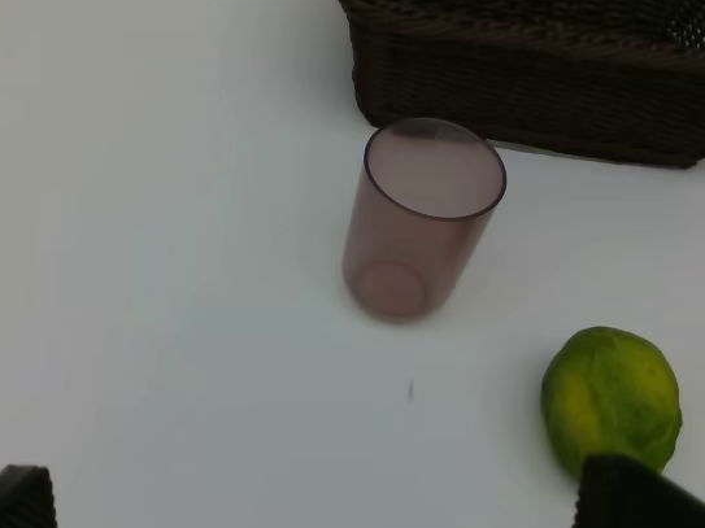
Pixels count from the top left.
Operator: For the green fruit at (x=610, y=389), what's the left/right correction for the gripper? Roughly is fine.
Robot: right by 14 cm
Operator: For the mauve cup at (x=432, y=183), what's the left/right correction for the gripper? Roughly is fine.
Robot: right by 7 cm
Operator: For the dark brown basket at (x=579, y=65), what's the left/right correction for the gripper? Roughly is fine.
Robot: right by 16 cm
